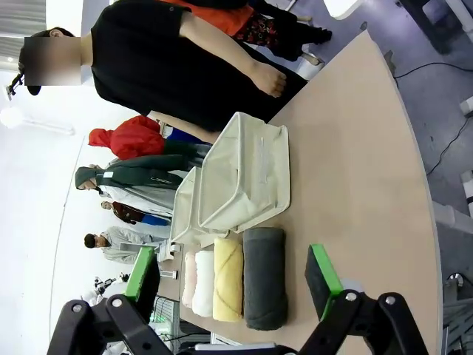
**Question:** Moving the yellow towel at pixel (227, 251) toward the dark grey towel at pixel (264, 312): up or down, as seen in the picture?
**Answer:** Down.

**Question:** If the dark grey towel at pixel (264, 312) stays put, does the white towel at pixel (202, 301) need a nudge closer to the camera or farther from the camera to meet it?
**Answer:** Closer.

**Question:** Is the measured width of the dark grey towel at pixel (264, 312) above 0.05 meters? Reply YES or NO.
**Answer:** YES.

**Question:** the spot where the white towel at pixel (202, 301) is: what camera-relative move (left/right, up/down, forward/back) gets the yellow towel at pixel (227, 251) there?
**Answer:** Left: 0.079 meters, down: 0.184 meters, forward: 0.078 meters.

